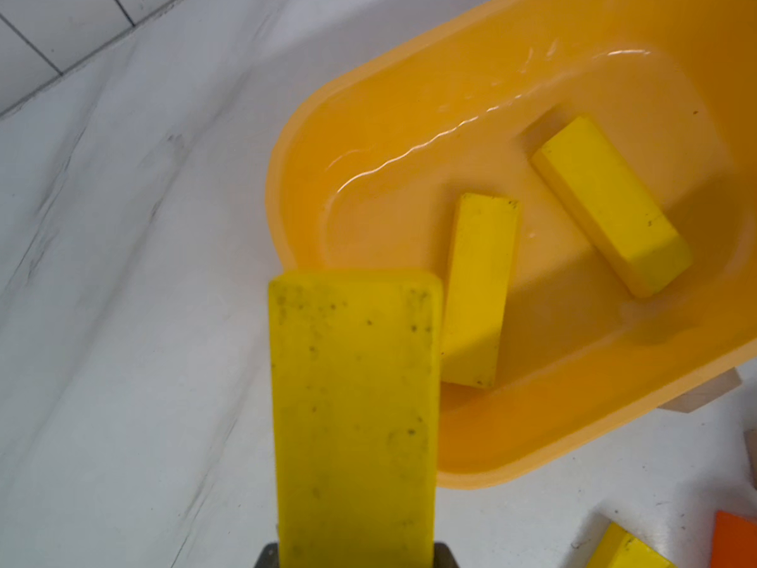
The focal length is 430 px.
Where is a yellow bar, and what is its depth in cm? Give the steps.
Pixel: (351, 324)
Opposite edges: (277, 485), (435, 485)
Apparent size = 435 - 277 = 158 px
Physical size ≈ 2.7 cm
Depth = focal length × physical size / apparent size = 430 × 2.7 / 158 = 7.3 cm
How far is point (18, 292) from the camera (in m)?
0.235
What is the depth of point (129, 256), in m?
0.235
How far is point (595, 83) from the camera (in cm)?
23.3
